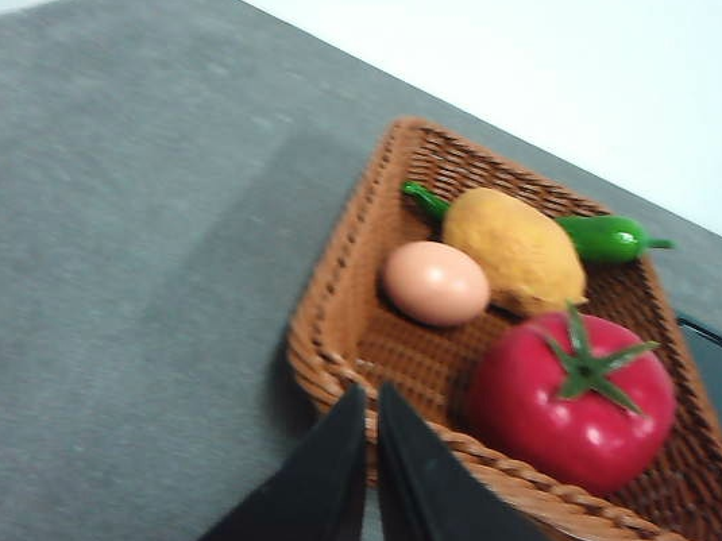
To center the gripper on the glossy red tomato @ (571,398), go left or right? The glossy red tomato @ (571,398)? right.
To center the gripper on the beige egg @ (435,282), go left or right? The beige egg @ (435,282)? right.
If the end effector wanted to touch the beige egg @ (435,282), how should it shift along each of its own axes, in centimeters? Move 3.1 cm right, 5.1 cm down and 18.1 cm forward.
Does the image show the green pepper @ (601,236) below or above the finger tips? In the image, the green pepper @ (601,236) is above the finger tips.
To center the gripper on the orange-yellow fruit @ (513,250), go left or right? The orange-yellow fruit @ (513,250)? right.
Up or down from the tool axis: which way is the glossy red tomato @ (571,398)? Move down.
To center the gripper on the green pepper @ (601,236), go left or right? The green pepper @ (601,236)? right.
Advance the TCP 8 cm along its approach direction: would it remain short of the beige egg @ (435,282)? Yes.
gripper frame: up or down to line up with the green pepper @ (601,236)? It's down.
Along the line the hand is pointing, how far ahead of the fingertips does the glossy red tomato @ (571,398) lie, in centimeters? The glossy red tomato @ (571,398): 9.5 cm.
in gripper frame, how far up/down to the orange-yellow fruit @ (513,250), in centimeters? Shift 4.8 cm down.
